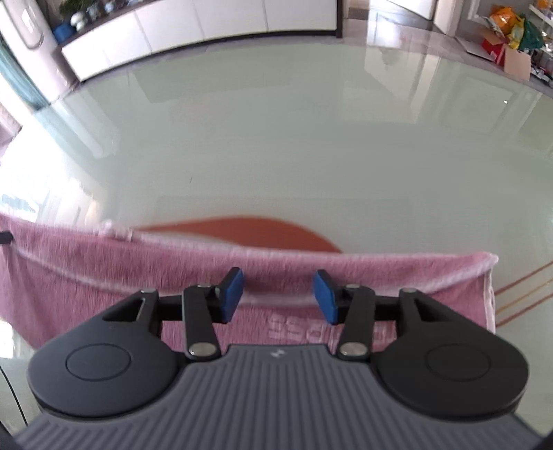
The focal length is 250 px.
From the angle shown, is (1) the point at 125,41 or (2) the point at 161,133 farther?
(1) the point at 125,41

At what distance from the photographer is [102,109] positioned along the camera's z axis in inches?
11.97

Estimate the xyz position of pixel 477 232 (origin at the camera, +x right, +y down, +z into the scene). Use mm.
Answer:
(165, 16, 164)

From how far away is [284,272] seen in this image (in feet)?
0.441

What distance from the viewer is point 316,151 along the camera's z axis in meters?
0.215

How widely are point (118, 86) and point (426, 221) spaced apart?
1.515ft

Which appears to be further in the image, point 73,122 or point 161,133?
point 73,122

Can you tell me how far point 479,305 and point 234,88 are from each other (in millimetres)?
311

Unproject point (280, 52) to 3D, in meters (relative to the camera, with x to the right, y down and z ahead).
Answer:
(0.003, -0.216, 0.298)

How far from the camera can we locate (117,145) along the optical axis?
0.256 m

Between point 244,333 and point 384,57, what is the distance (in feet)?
1.147

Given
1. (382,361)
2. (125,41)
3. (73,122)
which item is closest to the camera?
(382,361)

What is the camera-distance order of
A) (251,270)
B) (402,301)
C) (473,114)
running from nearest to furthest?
(402,301), (251,270), (473,114)

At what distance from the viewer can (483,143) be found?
7.92 inches

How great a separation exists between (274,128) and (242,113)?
0.043 metres

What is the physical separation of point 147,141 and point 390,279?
0.266 metres

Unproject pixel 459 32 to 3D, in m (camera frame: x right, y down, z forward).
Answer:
(1.280, -1.264, 1.107)

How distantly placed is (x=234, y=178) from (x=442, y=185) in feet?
0.587

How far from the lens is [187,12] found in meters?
1.020

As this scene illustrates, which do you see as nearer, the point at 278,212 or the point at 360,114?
the point at 278,212

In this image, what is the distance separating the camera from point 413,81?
250 mm

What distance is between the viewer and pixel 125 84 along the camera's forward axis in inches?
12.75

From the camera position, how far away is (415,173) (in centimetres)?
19.5
